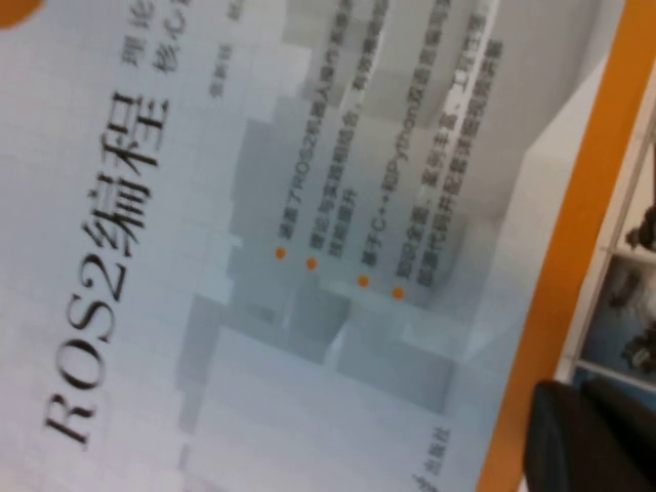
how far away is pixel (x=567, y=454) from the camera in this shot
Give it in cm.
Close to 9.0 cm.

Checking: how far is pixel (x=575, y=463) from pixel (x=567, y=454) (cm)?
approx 0.4 cm

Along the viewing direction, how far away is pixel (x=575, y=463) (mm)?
Around 86 mm.

